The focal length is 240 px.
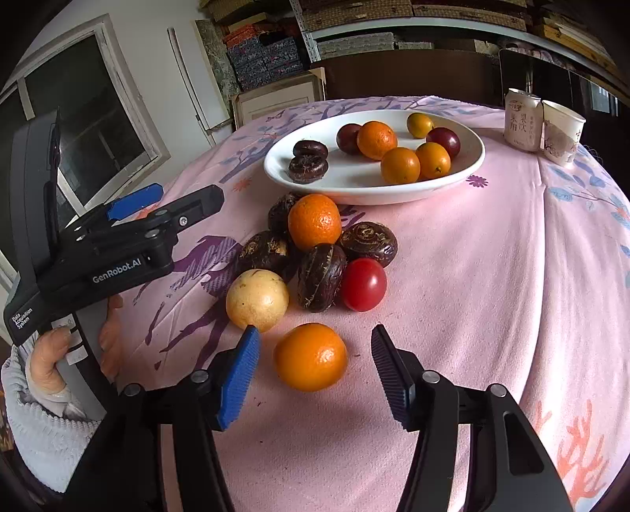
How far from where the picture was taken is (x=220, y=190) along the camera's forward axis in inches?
5.61

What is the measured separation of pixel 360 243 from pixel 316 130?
257mm

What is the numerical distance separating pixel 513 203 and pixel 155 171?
1.46m

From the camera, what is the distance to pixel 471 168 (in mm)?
161

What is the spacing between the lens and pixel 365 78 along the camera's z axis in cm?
88.7

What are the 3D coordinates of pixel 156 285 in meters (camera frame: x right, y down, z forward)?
(-0.176, 0.018, 0.224)

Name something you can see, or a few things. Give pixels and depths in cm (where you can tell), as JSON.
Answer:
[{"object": "drink can", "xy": [522, 120]}, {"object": "pale yellow fruit", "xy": [257, 300], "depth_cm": 14.0}, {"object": "white plate", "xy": [276, 166]}, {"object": "red tomato", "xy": [363, 284], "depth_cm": 13.4}, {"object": "paper cup", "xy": [561, 132]}, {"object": "lone orange", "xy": [310, 357], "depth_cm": 10.5}]

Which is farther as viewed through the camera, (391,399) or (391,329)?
(391,329)

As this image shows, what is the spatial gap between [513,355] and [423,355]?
0.06m

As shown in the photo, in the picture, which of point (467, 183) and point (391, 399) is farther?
point (467, 183)

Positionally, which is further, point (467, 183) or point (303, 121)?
point (303, 121)

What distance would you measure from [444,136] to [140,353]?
36.7 cm

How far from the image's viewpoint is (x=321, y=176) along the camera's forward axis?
0.24 metres

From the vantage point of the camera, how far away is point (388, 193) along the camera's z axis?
0.17 meters

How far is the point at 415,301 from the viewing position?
142 millimetres

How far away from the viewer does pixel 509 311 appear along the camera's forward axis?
0.11 metres

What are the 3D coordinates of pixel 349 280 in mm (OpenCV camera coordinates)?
(18, 7, 137)

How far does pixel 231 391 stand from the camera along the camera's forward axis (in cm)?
7.4
